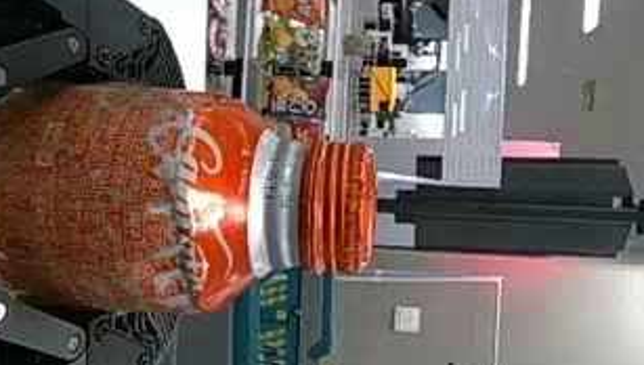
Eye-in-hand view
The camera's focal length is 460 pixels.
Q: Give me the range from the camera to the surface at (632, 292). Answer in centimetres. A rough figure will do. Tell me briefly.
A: The depth of the surface at (632, 292) is 205 cm.
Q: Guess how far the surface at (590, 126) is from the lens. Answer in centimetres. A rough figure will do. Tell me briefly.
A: The range from the camera to the surface at (590, 126) is 385 cm.
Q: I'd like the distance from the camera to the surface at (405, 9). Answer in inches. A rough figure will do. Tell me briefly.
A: In this image, the depth of the surface at (405, 9) is roughly 340 in.
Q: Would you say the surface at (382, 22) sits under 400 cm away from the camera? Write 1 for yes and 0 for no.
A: 0
